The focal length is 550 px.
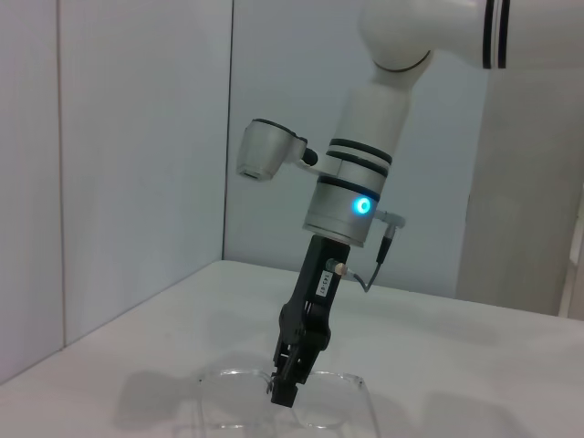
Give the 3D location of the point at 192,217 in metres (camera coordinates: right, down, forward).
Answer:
(-0.143, -0.006, 0.849)

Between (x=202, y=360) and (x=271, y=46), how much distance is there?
50.3 cm

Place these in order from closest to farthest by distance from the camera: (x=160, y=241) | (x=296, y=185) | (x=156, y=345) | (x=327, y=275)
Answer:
(x=327, y=275)
(x=156, y=345)
(x=160, y=241)
(x=296, y=185)

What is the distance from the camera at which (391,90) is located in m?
0.423

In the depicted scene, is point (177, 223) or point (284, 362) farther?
point (177, 223)

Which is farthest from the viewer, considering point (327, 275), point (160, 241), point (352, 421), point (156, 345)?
point (160, 241)

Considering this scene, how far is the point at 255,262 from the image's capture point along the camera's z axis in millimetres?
970

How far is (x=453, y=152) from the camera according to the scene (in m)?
0.850

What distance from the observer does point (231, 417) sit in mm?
507

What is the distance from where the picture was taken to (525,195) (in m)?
1.451

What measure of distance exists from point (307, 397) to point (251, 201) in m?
0.456

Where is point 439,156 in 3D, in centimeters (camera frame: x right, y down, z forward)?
(23.5, -10.0, 85.5)

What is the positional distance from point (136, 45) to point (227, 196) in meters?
0.357

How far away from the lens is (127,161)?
0.663m

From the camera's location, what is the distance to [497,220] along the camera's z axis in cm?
143.0

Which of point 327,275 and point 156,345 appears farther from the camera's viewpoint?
point 156,345

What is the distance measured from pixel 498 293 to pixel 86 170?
1.191 metres

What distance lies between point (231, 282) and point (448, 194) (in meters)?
0.364

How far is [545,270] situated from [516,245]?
15.7 centimetres

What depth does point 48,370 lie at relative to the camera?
56.6 centimetres

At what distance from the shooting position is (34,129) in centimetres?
51.7

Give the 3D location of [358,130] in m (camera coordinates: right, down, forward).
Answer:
(0.054, -0.069, 0.417)

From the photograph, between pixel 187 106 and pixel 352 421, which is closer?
pixel 352 421
